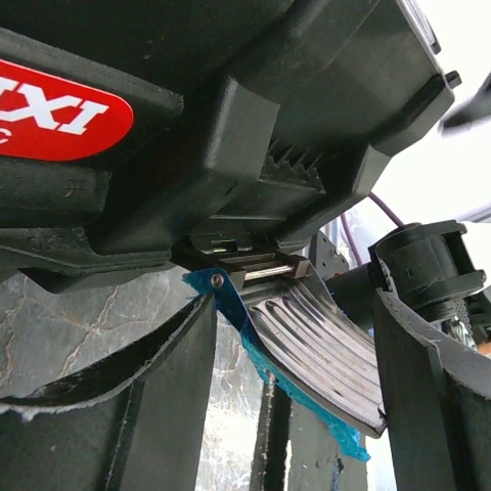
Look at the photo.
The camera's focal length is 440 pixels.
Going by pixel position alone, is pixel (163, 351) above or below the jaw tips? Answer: below
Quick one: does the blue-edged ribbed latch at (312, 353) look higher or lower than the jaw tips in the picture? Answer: lower
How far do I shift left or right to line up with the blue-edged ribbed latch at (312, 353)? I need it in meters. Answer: 0.006 meters to the right
